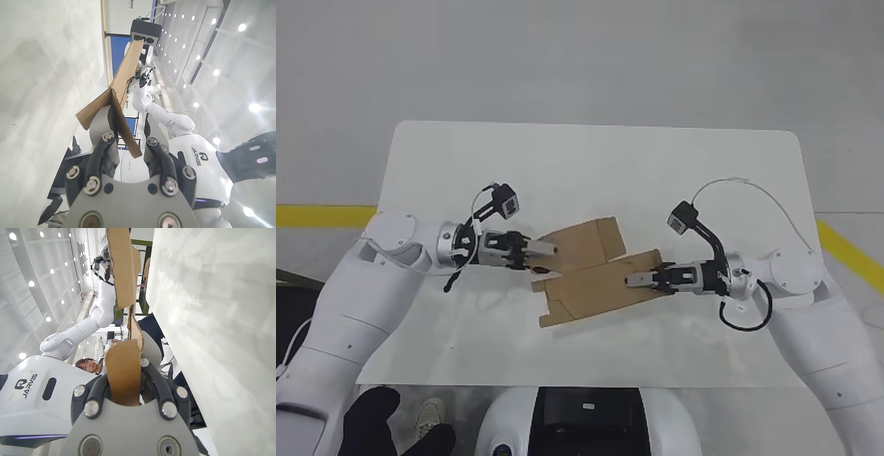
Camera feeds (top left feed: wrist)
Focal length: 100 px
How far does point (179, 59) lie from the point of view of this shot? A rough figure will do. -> Approximately 538 cm.
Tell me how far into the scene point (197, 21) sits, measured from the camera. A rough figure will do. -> Approximately 402 cm.
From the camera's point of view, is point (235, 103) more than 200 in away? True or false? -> False.
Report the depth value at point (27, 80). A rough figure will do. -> Approximately 16 cm.
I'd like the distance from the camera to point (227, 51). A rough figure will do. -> Approximately 313 cm.
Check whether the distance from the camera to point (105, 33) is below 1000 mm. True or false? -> False.
